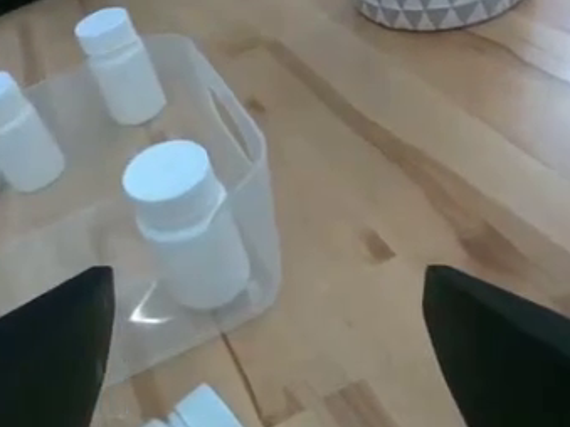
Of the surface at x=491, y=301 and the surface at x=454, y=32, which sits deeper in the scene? the surface at x=454, y=32
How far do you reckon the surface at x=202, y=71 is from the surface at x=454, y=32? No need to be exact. roughly 192 millimetres
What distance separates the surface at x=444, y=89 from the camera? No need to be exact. roughly 335 millimetres
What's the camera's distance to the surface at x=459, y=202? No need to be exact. roughly 274 millimetres
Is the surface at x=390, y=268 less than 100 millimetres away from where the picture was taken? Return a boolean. false
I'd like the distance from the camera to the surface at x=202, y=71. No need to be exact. roughly 270 millimetres
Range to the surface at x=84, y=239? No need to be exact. roughly 304 millimetres
